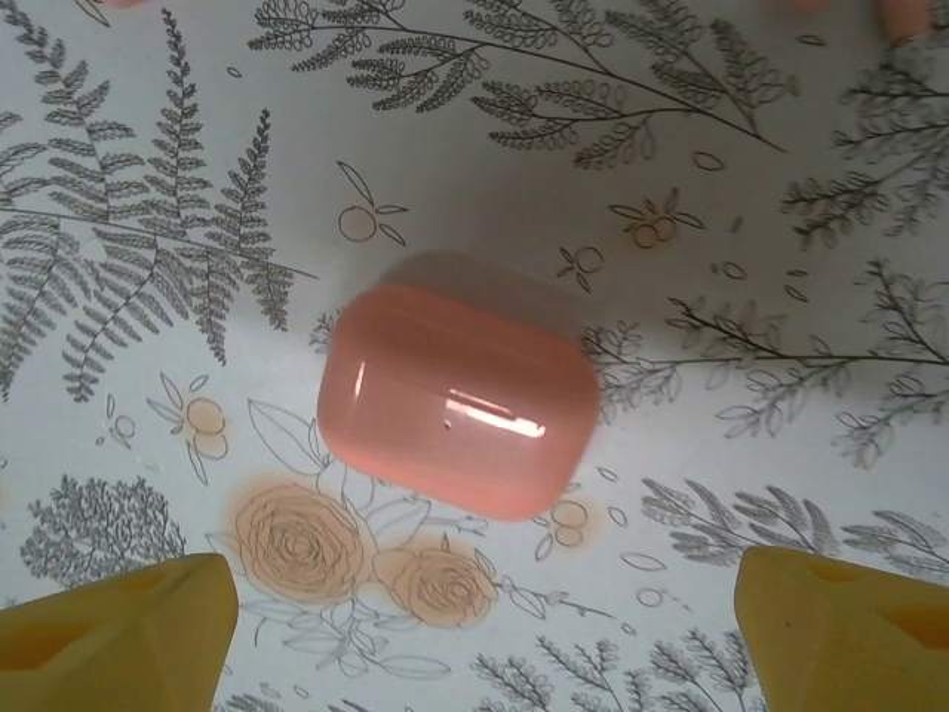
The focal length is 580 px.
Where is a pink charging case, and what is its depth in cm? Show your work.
Pixel: (466, 407)
Edge pixels: (328, 358), (585, 448)
Span in pixels = √((585 − 328)² + (448 − 358)²) = 272 px
Physical span ≈ 5.8 cm
Distance = focal length × physical span / span in pixels = 580 × 5.8 / 272 = 12.4 cm
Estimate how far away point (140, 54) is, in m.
0.12
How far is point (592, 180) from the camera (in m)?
0.12
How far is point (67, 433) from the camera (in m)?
0.16
